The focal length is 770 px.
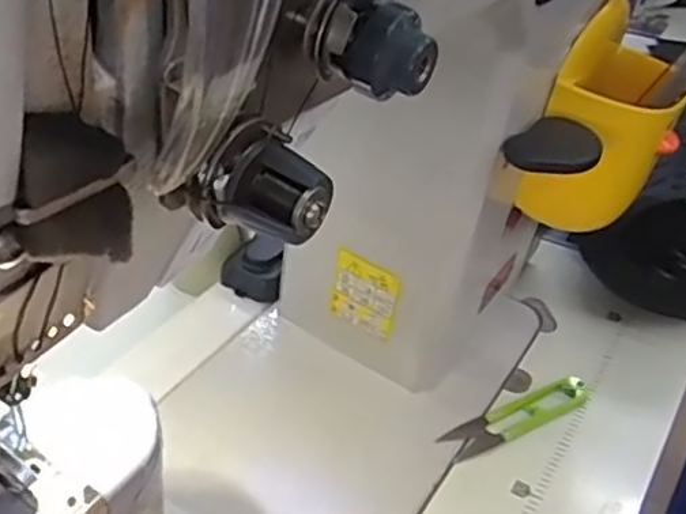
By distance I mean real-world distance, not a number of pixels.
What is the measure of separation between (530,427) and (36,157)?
1.442 feet

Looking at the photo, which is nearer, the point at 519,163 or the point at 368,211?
the point at 519,163

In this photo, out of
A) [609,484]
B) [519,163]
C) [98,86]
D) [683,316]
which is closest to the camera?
[98,86]

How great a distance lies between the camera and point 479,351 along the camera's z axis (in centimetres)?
58.4

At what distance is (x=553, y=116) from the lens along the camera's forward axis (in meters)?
0.440

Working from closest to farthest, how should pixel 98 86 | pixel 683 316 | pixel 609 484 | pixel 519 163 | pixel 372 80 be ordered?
pixel 98 86
pixel 372 80
pixel 519 163
pixel 609 484
pixel 683 316

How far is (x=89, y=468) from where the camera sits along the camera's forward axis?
26.7 centimetres

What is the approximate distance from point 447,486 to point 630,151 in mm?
235

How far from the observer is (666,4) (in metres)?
1.227

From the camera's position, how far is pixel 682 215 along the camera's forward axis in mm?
568

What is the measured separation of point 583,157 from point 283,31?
0.834 feet

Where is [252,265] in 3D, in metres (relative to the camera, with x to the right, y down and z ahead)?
(-0.068, 0.007, 0.589)

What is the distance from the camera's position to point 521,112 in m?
0.442

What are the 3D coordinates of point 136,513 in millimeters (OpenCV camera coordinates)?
(-75, 93, 284)

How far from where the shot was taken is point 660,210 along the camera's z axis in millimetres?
572

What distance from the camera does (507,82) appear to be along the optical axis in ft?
1.448

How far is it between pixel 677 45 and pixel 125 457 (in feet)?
3.600

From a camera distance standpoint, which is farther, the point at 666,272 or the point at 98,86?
the point at 666,272

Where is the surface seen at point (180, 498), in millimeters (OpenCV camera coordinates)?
(-93, 139, 447)

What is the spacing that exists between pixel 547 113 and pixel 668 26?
91.1 cm

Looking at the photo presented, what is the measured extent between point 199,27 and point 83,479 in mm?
173

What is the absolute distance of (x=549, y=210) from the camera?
0.497 m

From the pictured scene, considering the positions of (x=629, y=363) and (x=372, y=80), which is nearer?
(x=372, y=80)
